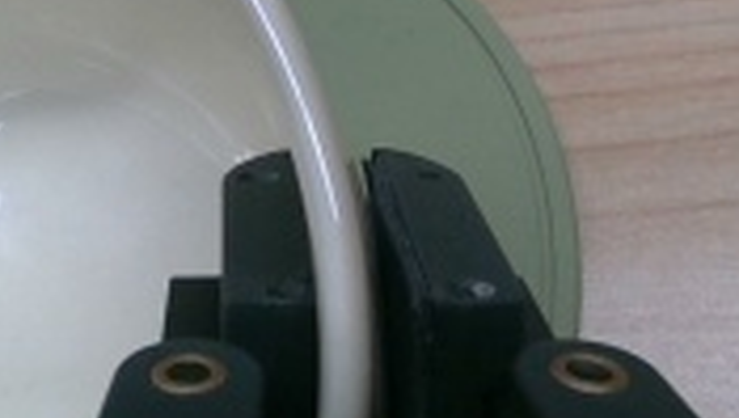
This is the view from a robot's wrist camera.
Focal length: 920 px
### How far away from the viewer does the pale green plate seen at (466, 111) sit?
15.4 cm

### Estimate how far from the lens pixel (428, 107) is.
15.6 cm

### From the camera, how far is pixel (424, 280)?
7.8 cm

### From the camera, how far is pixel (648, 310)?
14.2 cm

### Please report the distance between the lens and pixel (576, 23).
16.1 cm

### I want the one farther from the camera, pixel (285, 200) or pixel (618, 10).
pixel (618, 10)

